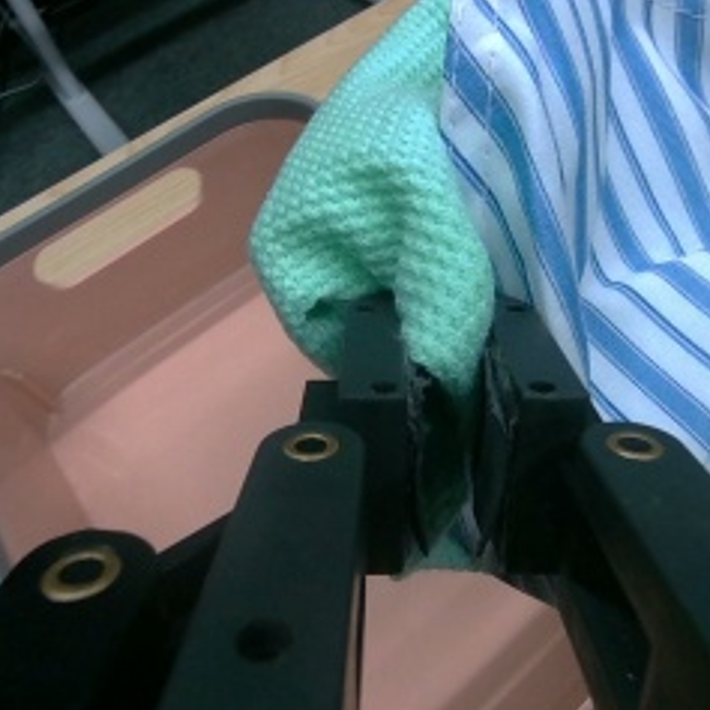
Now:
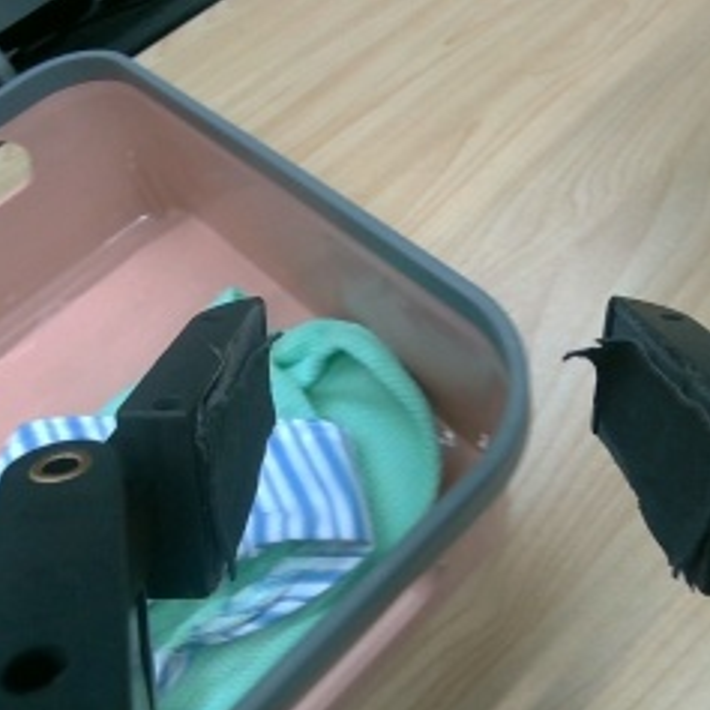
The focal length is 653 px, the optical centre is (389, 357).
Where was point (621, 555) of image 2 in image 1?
out of view
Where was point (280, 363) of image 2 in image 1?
hidden
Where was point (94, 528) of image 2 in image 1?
on the gripper
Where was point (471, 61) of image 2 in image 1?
hidden
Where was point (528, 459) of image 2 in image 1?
hidden
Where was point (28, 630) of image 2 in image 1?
on the gripper
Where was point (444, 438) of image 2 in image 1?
hidden
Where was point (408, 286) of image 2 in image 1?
hidden
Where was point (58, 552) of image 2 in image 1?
on the gripper
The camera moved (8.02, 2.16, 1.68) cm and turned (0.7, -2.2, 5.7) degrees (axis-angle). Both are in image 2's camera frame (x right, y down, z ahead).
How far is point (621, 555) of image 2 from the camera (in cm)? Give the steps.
In image 1: out of view, so can't triangulate
Depth by eye ≈ 21.2 cm
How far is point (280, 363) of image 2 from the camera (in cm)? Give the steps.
In image 1: hidden, so can't triangulate
Depth by eye ≈ 25.6 cm
